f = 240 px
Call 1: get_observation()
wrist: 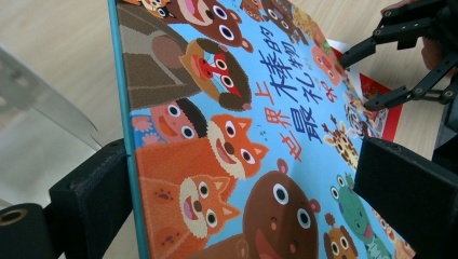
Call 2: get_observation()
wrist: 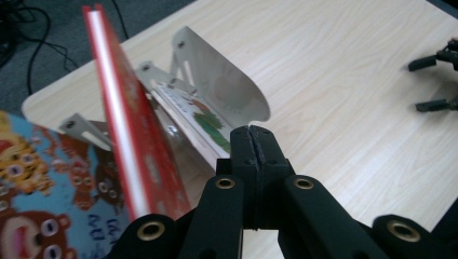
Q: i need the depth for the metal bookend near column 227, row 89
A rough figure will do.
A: 302 mm.
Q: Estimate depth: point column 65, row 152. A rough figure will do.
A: 216 mm.
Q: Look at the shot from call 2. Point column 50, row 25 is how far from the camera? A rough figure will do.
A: 1347 mm.
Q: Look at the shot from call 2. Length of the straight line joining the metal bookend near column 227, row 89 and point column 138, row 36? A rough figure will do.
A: 297 mm.
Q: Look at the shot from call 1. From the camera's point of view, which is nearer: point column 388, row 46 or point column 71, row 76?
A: Point column 71, row 76.
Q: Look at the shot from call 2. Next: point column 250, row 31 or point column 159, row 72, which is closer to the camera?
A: Point column 159, row 72.
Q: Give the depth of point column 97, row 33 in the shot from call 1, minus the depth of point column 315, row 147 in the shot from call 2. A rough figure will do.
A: -110 mm.
